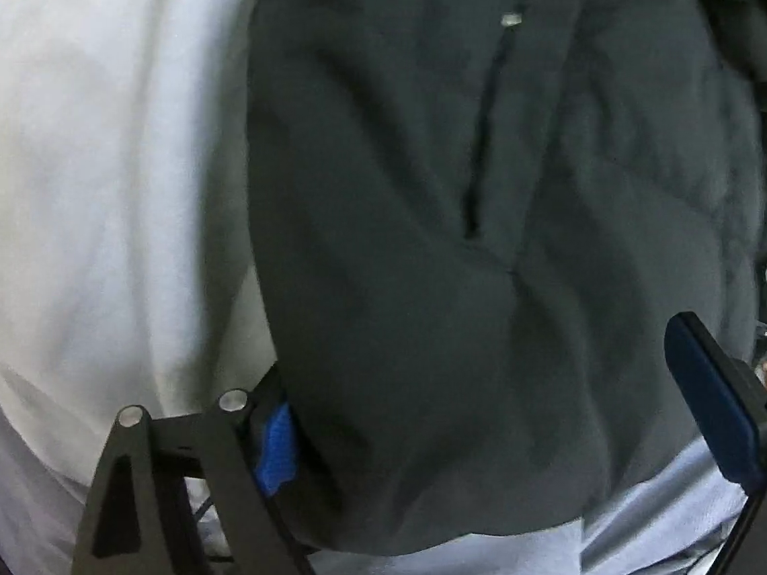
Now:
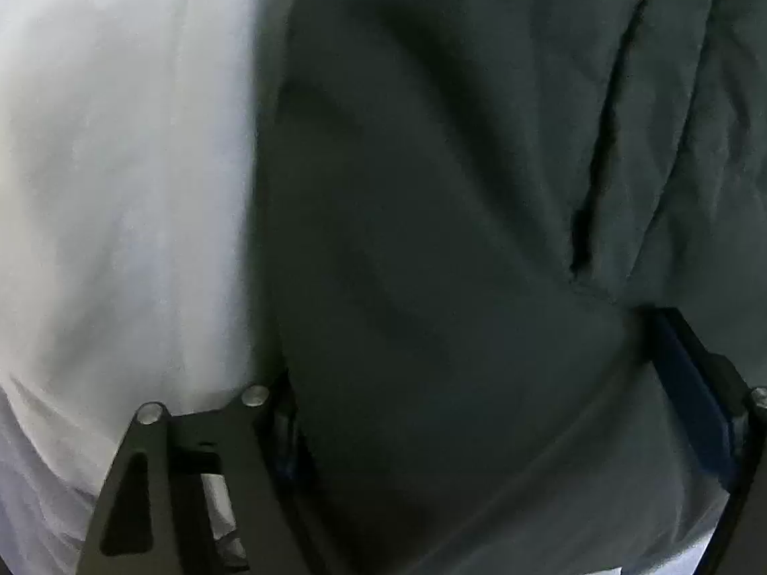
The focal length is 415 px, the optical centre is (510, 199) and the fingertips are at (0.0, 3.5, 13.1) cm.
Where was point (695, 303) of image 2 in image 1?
[580, 266]
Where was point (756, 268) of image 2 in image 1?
[635, 239]
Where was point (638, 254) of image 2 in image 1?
[523, 231]
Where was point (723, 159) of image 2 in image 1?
[590, 148]
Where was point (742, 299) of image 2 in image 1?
[623, 264]
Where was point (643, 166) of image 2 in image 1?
[519, 157]
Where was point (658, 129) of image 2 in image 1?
[528, 128]
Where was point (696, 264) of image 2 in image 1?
[576, 234]
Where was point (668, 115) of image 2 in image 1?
[535, 116]
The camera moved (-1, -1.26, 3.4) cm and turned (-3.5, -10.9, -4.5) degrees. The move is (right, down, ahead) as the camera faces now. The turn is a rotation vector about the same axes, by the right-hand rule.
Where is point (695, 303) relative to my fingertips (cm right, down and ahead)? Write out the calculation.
Same point in image 1: (580, 266)
Lens distortion: too large to triangulate
Estimated depth ≈ 12.7 cm
Right of the camera ≈ 6.3 cm
Down from the camera ≈ 3.5 cm
Offset = (right, down, depth) − fingertips = (6.3, 3.5, 12.7) − (0.0, 3.5, 13.1) = (6.3, 0.0, -0.4) cm
Is that point where the fingertips would close? no
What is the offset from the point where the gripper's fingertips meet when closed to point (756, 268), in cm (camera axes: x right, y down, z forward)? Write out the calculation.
Same point in image 1: (635, 239)
Lens distortion: too large to triangulate
Estimated depth ≈ 13.7 cm
Right of the camera ≈ 9.5 cm
Down from the camera ≈ 2.6 cm
Offset = (right, down, depth) − fingertips = (9.5, 2.6, 13.7) − (0.0, 3.5, 13.1) = (9.5, -0.9, 0.6) cm
Is that point where the fingertips would close? no
